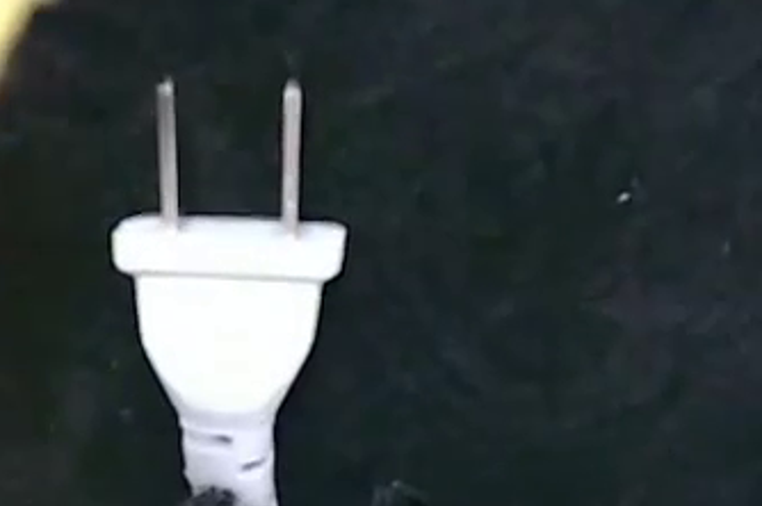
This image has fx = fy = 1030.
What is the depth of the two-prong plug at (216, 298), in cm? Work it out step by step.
True size: about 2.1 cm
Edge pixels: (130, 277), (318, 324)
Size in the image = sqrt((318 - 130)^2 + (324 - 277)^2) = 194 px
Depth = focal length * true size / size in the image = 1030 * 2.1 / 194 = 11.1 cm
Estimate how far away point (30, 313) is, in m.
0.121
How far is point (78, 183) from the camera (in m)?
0.115
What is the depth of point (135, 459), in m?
0.127
